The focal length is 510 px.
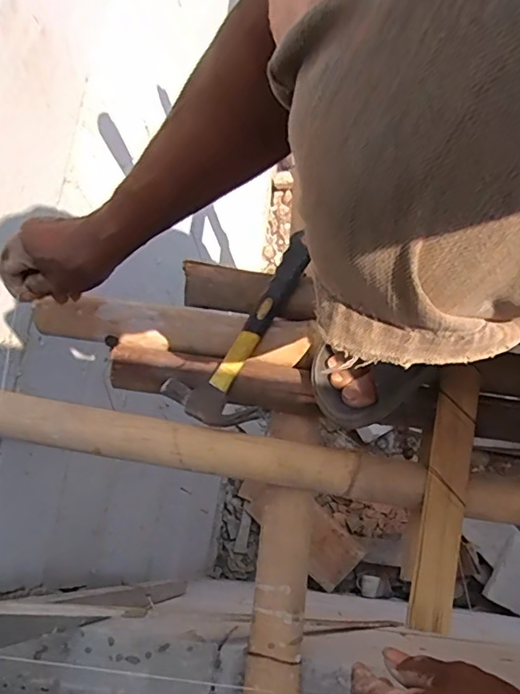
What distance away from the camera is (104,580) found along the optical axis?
41.32 inches

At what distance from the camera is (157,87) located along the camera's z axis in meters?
1.25

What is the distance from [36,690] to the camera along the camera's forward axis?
55.8cm

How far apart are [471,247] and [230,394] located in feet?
1.48

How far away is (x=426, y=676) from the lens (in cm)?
26.6

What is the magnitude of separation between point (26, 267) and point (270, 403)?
0.947 feet

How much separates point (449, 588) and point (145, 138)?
109.3 centimetres

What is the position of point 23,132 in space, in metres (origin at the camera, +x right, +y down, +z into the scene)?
(-0.289, -0.248, 0.741)

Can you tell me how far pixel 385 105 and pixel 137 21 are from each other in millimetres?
1124

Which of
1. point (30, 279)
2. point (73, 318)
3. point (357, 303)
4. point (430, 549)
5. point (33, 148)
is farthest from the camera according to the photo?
point (33, 148)

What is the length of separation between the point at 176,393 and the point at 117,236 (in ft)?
0.56

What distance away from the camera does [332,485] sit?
0.55 meters

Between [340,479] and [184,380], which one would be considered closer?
[340,479]

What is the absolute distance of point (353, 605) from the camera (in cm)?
232.0

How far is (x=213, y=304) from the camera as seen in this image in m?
0.67

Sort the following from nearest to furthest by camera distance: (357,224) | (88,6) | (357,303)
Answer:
1. (357,224)
2. (357,303)
3. (88,6)

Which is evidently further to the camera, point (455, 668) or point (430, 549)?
point (430, 549)

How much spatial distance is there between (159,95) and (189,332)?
0.81m

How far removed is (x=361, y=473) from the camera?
548mm

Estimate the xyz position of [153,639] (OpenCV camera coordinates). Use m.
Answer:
(-0.134, 0.370, 0.585)

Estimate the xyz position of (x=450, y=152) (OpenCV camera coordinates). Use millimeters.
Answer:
(55, -52, 159)

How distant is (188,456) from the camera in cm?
55.5

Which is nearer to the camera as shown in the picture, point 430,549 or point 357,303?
point 357,303
